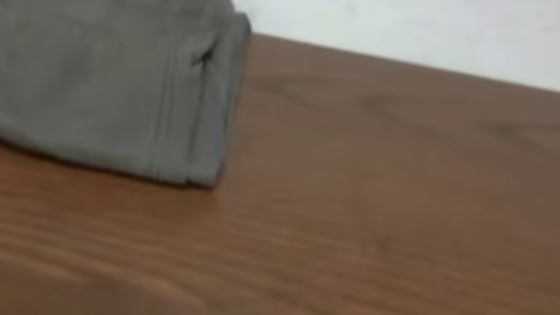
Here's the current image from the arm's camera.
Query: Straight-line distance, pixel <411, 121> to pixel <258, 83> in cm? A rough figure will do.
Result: Around 13 cm
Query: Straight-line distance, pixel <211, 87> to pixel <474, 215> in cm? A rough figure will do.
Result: Around 20 cm
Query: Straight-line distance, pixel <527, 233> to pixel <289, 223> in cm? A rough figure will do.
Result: Around 16 cm
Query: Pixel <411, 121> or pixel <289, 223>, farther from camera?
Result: Pixel <411, 121>
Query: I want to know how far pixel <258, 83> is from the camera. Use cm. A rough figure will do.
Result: Around 52 cm
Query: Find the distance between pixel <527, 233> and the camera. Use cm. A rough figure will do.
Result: Around 41 cm
